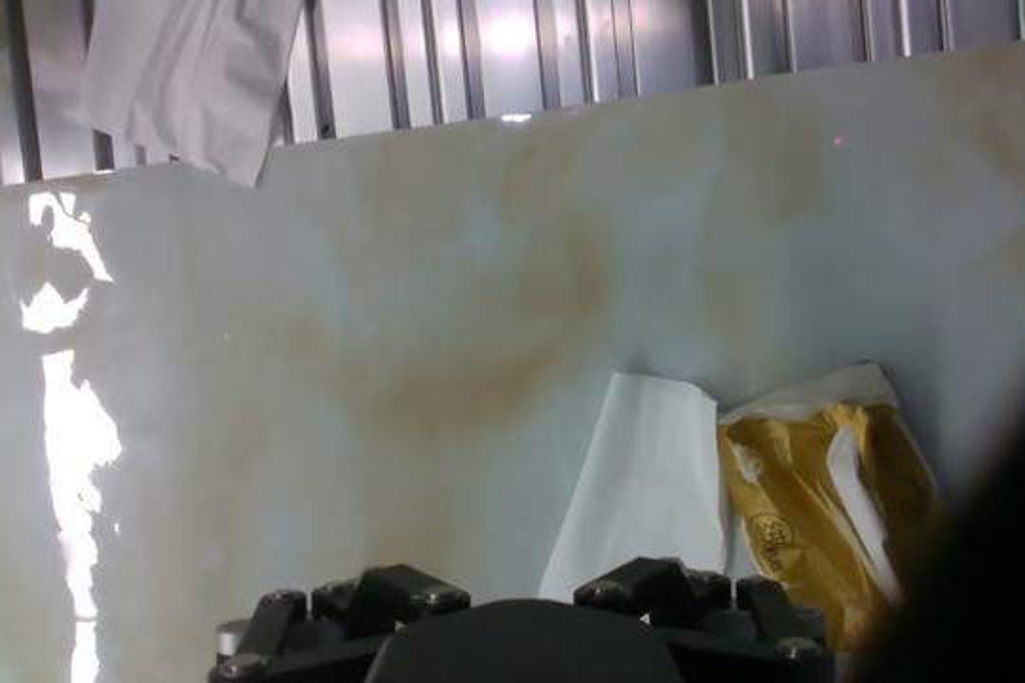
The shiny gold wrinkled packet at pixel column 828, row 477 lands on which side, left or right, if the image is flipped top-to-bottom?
right
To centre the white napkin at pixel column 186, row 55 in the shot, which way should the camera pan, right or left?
left
